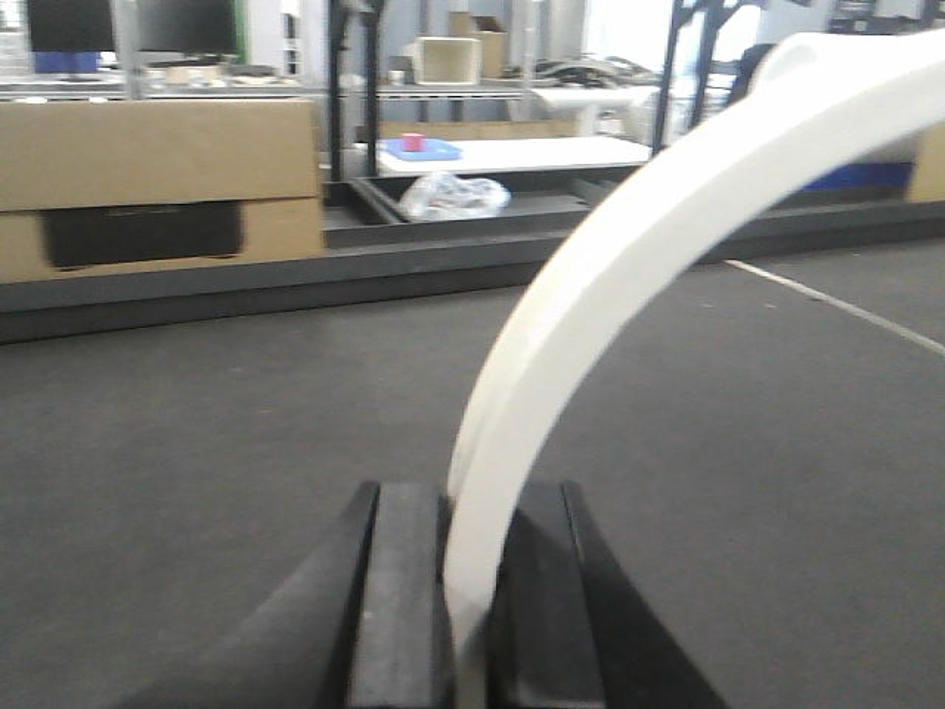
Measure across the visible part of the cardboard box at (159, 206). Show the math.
Real size ≈ 20.5 cm
Endpoints: (157, 101), (161, 269)
Apparent size = √((161 - 157)² + (269 - 101)²) = 168 px
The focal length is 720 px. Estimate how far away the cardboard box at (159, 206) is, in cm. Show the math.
Depth = focal length × real size / apparent size = 720 × 20.5 / 168 = 87.9 cm
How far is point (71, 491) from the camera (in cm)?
63.5
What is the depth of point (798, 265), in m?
1.26
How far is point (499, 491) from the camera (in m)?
0.08
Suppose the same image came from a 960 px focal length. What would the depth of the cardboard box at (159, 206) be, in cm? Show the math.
Depth = focal length × real size / apparent size = 960 × 20.5 / 168 = 117.1 cm
